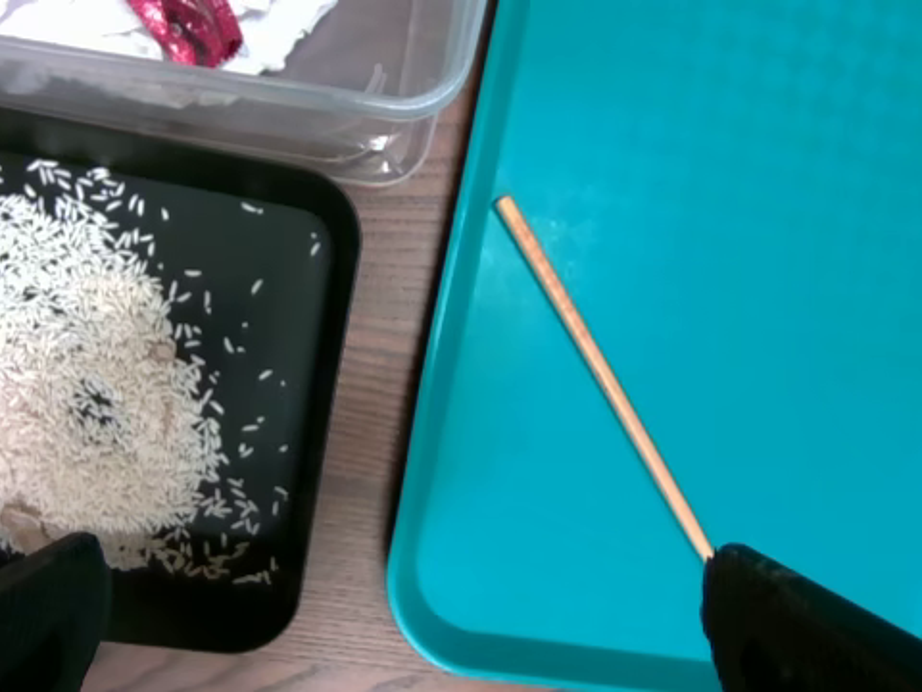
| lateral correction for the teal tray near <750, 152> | right |
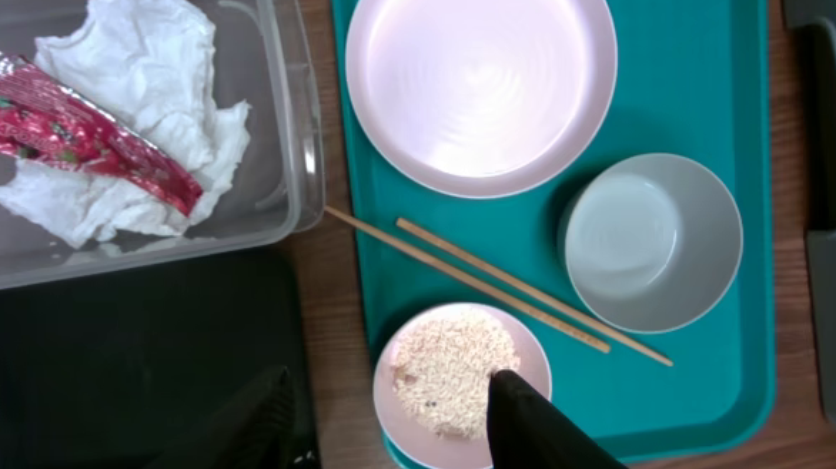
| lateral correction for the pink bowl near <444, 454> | right |
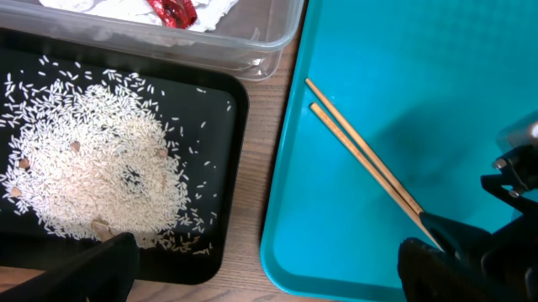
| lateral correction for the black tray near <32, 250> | left |
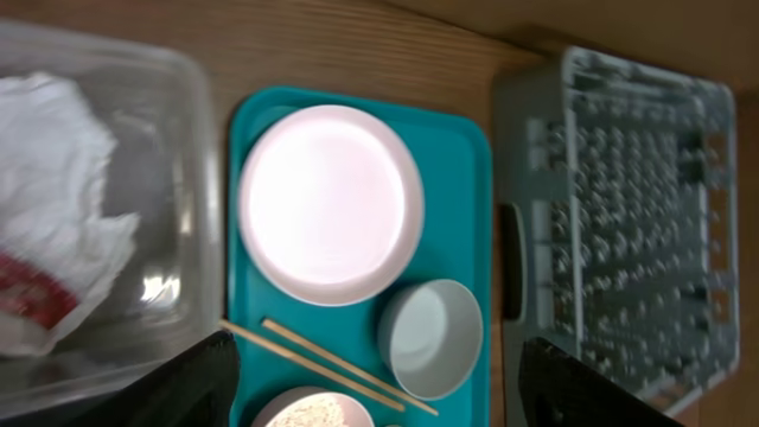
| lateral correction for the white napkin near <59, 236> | left |
